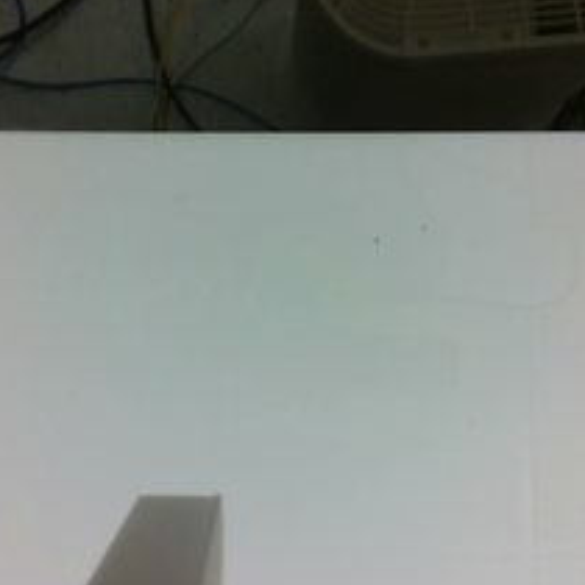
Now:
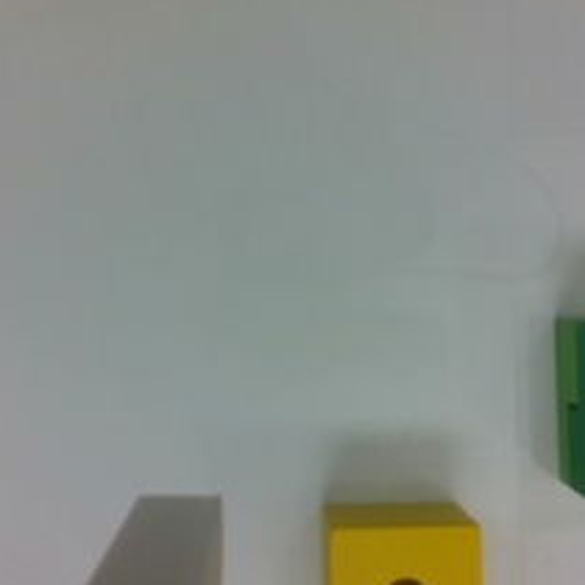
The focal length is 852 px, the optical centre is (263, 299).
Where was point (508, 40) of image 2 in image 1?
[572, 437]
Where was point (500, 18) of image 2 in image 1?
[564, 414]
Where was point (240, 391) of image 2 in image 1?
out of view
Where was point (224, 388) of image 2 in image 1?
out of view
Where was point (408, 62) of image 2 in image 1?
[471, 456]
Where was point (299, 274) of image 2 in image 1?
out of view
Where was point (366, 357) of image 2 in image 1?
out of view
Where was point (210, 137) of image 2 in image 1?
[272, 526]
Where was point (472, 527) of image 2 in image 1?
out of view
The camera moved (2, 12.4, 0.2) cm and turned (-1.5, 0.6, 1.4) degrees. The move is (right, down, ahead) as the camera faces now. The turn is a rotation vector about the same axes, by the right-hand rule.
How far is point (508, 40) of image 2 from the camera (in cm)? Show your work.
Same point in image 1: (572, 437)
Lens distortion: small
With the camera's turn undone = (572, 437) rotated by (1.5, -0.6, -1.4) degrees = (564, 406)
Shift in y = 406 - 40 = 366 px
Pixels from centre = 406 - 299 = 107 px
Depth = (focal length × move down - pixels from centre × move ahead) / shift = (852 × 12.4 - 107 × 0.2) / 366 = (10564.8 - 21.4) / 366 = 10543.4 / 366 = 28.8 cm
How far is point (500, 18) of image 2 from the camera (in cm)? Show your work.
Same point in image 1: (564, 414)
Lens distortion: small
With the camera's turn undone = (564, 414) rotated by (1.5, -0.6, -1.4) degrees = (556, 384)
Shift in y = 384 - 18 = 366 px
Pixels from centre = 384 - 299 = 85 px
Depth = (focal length × move down - pixels from centre × move ahead) / shift = (852 × 12.4 - 85 × 0.2) / 366 = (10564.8 - 17) / 366 = 10547.8 / 366 = 28.8 cm
